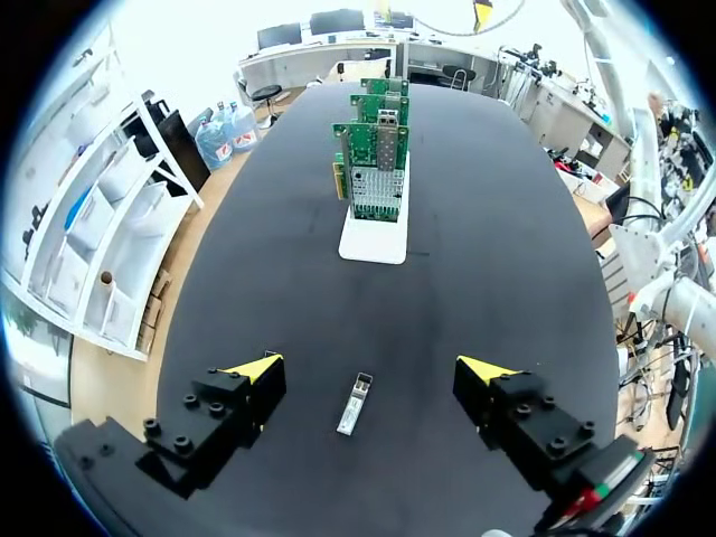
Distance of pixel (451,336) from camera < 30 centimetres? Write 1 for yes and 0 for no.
1
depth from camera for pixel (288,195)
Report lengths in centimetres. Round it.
33 centimetres
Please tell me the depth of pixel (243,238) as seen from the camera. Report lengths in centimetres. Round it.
30 centimetres
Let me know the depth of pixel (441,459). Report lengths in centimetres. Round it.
17 centimetres
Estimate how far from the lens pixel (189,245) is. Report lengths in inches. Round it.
48 inches
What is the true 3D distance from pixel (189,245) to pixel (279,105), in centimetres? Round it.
201 centimetres
